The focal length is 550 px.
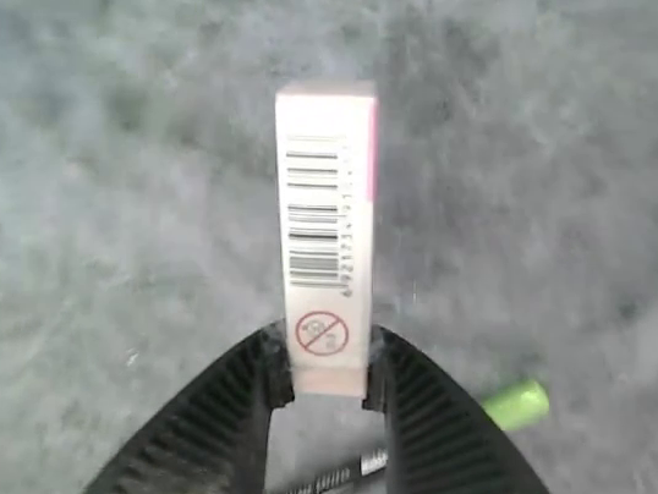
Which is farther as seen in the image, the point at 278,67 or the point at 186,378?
the point at 186,378

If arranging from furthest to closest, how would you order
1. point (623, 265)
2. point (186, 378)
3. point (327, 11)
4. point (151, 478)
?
point (186, 378) → point (623, 265) → point (327, 11) → point (151, 478)

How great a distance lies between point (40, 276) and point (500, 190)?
0.421 feet

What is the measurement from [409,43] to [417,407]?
0.268ft

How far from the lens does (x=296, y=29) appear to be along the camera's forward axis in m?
0.129

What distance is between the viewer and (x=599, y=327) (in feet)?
0.509

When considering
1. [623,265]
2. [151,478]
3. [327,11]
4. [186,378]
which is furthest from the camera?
[186,378]

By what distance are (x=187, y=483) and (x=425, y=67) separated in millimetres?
101

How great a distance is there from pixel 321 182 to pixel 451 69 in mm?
54

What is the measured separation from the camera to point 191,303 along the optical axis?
0.160m

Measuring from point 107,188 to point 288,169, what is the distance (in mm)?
71

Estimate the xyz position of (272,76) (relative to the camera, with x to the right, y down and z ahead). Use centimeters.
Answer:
(-1.3, -4.1, 13.3)

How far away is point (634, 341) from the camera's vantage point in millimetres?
156

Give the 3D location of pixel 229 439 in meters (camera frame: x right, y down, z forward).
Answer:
(-0.017, 0.032, 0.094)

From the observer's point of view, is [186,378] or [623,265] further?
[186,378]

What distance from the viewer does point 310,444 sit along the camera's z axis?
0.584 feet

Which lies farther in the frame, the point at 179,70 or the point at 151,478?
the point at 179,70

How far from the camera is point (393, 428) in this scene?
0.099 metres

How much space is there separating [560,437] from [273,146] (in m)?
0.127

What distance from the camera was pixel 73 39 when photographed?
0.437 feet

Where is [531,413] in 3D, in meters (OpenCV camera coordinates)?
(0.060, 0.050, 0.160)

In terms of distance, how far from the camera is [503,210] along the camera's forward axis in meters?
0.143

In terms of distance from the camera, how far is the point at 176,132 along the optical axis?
141 mm
